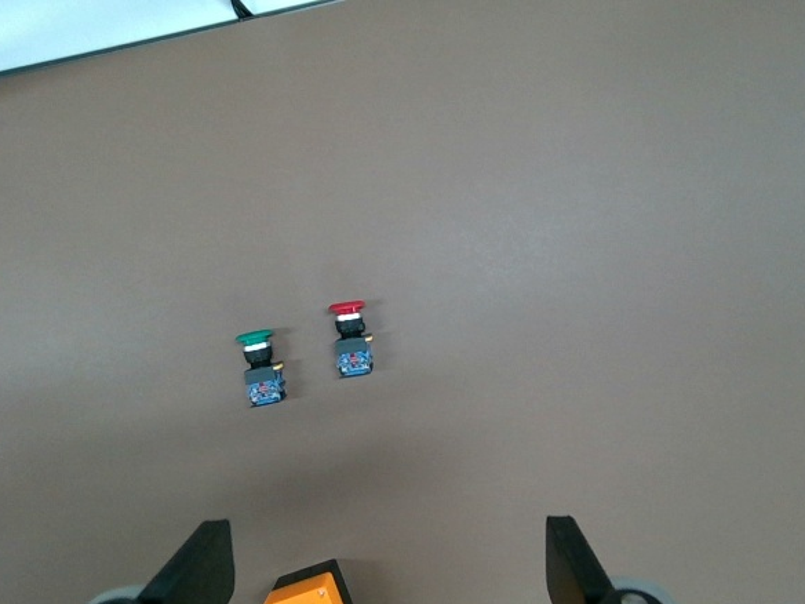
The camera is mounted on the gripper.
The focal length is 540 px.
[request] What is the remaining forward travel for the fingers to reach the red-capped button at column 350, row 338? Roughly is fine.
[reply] 40 cm.
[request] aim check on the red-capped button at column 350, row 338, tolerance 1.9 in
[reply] No.
